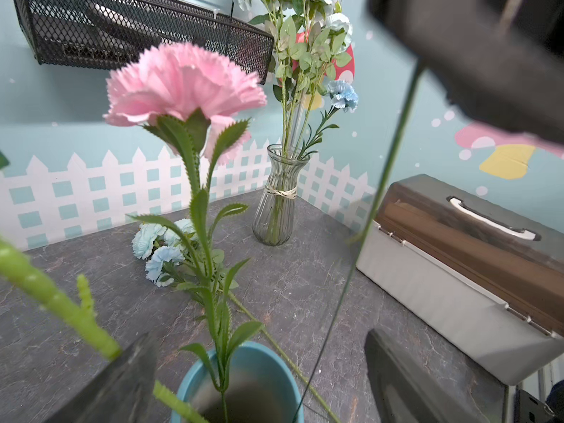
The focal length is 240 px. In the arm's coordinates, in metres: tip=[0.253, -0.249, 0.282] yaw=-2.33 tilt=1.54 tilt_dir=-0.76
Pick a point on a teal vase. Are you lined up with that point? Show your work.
Teal vase: at (285, 372)
Spot straight below the gripper: below the image
Error right in the image ≈ 0.025 m
Error up in the image ≈ 0.025 m
Image right, in the arm's axes = (cos(yaw), sin(yaw)) = (cos(-2.33), sin(-2.33)) = (-0.688, -0.725)
Image up, in the arm's axes = (-sin(yaw), cos(yaw)) = (0.725, -0.688)
Move = error right × image right + error up × image up = 0.025 × (-0.688, -0.725) + 0.025 × (0.725, -0.688) = (0.001, -0.035) m
Target = tip + move = (0.253, -0.249) + (0.001, -0.035) = (0.254, -0.284) m
Distance to move = √(0.001² + (-0.035)²) = 0.035 m
Lined up (within 0.02 m)? 0.035 ≥ 0.02, so no
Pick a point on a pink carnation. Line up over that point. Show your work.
Pink carnation: at (181, 82)
Spot straight below the gripper: below the image
Error right in the image ≈ -0.043 m
Error up in the image ≈ 0.045 m
Image right, in the arm's axes = (cos(yaw), sin(yaw)) = (cos(-2.33), sin(-2.33)) = (-0.688, -0.725)
Image up, in the arm's axes = (-sin(yaw), cos(yaw)) = (0.725, -0.688)
Move = error right × image right + error up × image up = -0.043 × (-0.688, -0.725) + 0.045 × (0.725, -0.688) = (0.062, 0.000) m
Target = tip + move = (0.253, -0.249) + (0.062, 0.000) = (0.315, -0.249) m
Distance to move = √(0.062² + 0.000²) = 0.062 m
Lined up before moving (within 0.02 m)? 0.062 ≥ 0.02, so no
